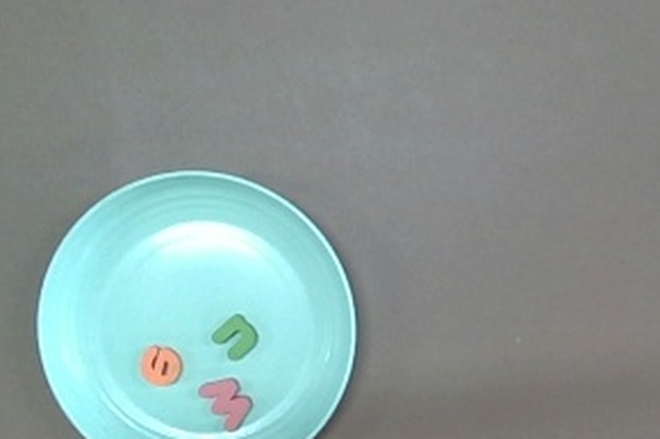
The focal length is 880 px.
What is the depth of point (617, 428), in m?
0.589
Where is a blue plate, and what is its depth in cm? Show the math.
Position in the image: (194, 317)
Edges: (87, 437), (306, 219)
Size in pixels = sqrt((306 - 87)**2 + (437 - 219)**2) = 309 px
Physical size ~ 19.7 cm
Distance from the camera = focal length * physical size / size in pixels = 880 * 19.7 / 309 = 56.1 cm
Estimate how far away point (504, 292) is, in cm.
57.8
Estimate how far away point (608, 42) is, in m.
0.564
